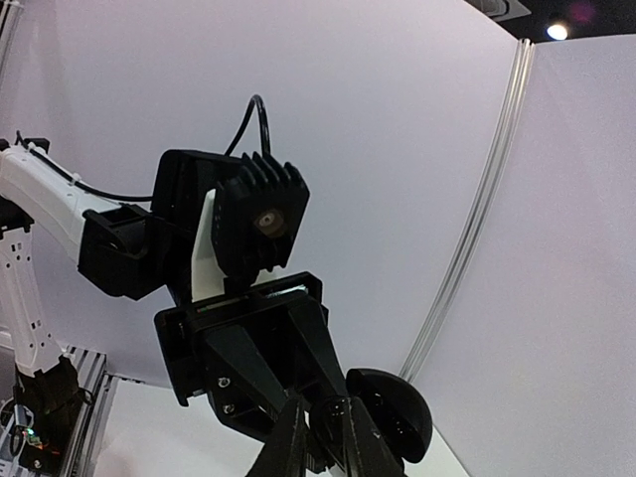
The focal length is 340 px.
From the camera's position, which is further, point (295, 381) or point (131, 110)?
point (131, 110)

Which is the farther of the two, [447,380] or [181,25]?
[447,380]

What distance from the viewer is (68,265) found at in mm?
519

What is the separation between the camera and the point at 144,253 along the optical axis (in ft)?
0.76

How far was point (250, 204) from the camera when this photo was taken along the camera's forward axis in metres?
0.13

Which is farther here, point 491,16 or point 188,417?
point 491,16

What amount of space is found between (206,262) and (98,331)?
0.59 meters

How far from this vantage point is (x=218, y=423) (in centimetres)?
54.6

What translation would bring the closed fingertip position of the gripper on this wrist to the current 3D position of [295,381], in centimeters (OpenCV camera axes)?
(-1.5, 2.8, 8.7)

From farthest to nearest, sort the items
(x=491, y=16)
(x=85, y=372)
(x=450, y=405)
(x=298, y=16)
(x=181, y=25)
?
(x=491, y=16)
(x=450, y=405)
(x=85, y=372)
(x=298, y=16)
(x=181, y=25)

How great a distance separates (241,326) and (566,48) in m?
0.80

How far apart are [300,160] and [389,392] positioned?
0.51 metres

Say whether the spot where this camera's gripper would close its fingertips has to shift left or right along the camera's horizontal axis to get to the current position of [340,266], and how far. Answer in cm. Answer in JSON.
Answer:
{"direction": "right", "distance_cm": 4.0}

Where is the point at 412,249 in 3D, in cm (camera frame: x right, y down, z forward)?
(19.9, 2.6, 70.5)

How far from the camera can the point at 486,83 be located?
0.62 m

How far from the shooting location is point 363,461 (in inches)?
2.42

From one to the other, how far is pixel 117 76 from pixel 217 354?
20.61 inches

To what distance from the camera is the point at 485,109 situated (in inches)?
25.37

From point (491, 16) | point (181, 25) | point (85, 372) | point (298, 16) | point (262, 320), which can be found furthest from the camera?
point (491, 16)

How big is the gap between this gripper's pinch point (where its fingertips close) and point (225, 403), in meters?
0.09

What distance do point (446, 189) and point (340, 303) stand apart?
1.083ft

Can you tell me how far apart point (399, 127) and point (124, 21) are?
531 millimetres

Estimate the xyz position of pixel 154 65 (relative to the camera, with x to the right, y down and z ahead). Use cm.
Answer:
(-26.8, -28.0, 45.8)

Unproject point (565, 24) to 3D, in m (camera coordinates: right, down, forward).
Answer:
(1.803, -1.559, 1.674)

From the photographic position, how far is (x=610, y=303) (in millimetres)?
395

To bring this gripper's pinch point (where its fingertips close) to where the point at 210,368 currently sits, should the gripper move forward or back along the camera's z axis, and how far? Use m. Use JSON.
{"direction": "forward", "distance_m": 0.057}

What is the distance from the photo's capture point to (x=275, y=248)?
0.15 metres
